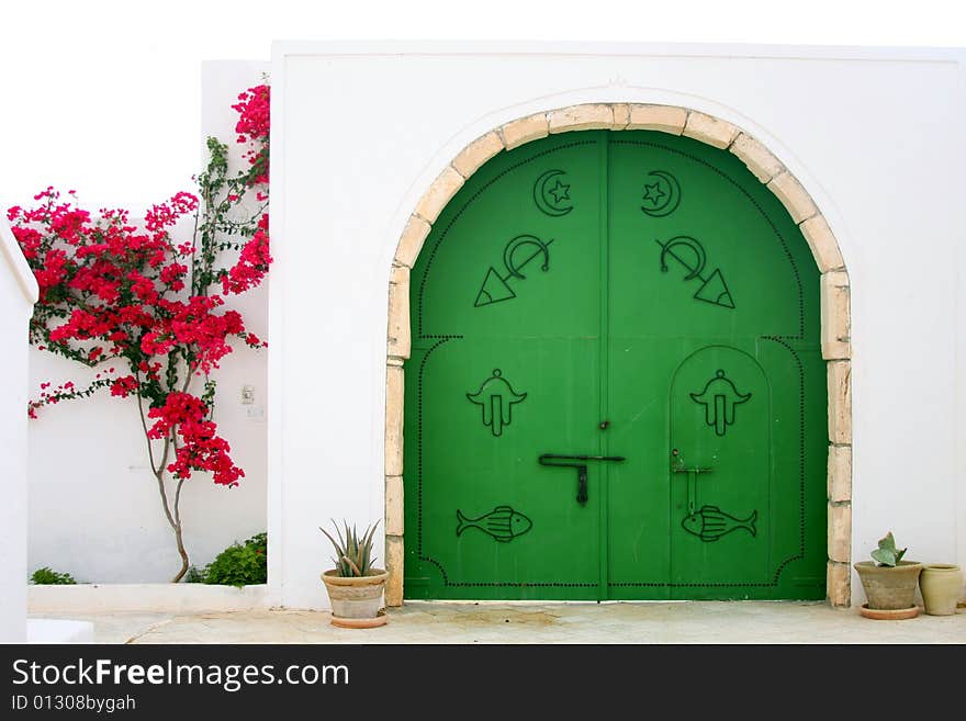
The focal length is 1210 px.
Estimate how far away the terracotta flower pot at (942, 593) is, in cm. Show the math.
Opposite edges: (942, 563), (942, 615)
Real size ≈ 26.0 cm
Size in pixels = 615 − 563 = 52 px
Depth = focal length × real size / size in pixels = 1210 × 26.0 / 52 = 605.0 cm
